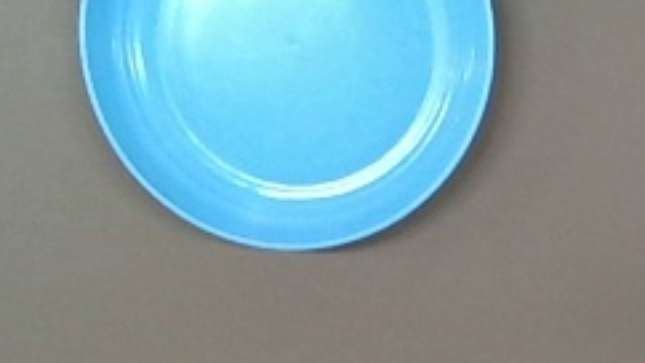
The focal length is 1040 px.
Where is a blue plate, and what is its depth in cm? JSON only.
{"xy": [291, 41], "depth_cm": 50.6}
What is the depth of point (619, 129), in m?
0.52
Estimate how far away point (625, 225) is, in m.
0.53
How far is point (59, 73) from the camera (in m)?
0.52
